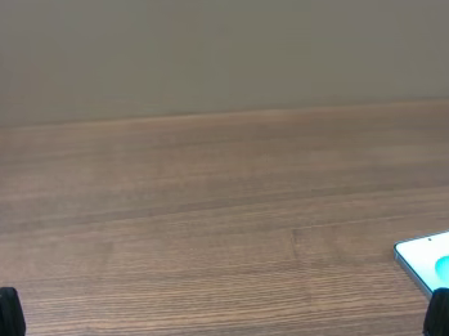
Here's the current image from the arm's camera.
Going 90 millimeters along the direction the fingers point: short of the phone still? yes
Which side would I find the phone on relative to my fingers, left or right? right
